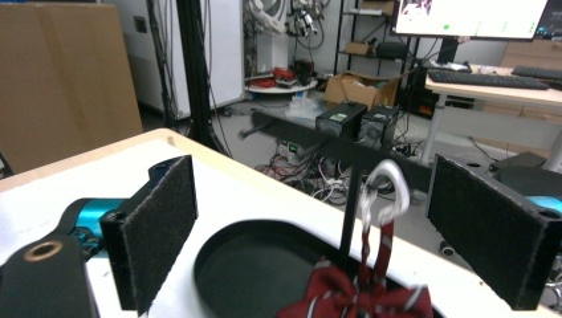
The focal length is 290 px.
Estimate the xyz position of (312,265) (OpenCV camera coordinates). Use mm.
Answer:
(40, 136, 365)

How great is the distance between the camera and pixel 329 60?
10.814ft

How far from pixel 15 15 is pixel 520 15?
2284 millimetres

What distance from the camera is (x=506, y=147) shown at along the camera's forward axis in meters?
2.116

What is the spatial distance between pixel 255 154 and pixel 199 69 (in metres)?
0.735

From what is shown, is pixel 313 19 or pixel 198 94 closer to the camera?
pixel 198 94

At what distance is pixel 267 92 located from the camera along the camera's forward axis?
2.817m

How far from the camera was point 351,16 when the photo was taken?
301.0 centimetres

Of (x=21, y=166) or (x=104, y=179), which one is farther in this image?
(x=21, y=166)

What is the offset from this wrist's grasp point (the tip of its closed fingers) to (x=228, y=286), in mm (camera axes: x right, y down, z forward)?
(-70, 143, 223)

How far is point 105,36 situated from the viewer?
1642 millimetres

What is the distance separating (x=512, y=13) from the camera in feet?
4.127

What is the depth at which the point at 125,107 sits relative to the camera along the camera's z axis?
72.74 inches

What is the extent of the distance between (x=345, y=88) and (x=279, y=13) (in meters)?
0.925

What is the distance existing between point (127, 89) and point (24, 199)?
5.094ft

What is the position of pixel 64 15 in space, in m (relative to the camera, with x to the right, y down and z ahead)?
(-1.115, -0.739, 1.472)

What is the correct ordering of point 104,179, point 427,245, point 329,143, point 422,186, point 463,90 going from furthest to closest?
1. point 427,245
2. point 463,90
3. point 104,179
4. point 329,143
5. point 422,186

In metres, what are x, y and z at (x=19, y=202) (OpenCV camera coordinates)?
(-0.425, 0.071, 0.465)

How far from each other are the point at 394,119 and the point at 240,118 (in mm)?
1266

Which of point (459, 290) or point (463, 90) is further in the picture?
point (463, 90)

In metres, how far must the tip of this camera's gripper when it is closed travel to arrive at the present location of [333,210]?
0.380

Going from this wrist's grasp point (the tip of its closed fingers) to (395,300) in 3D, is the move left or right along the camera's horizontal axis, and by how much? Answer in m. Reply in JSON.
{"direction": "right", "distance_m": 0.107}

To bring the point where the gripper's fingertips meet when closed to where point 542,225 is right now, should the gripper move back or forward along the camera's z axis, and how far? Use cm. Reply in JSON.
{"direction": "back", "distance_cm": 5.4}

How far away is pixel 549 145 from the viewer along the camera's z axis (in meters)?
1.465

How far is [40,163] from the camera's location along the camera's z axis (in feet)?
5.197

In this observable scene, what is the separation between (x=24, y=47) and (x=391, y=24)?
71.56 inches

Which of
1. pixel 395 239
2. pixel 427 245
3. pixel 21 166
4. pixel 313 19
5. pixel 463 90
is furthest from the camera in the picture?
pixel 313 19
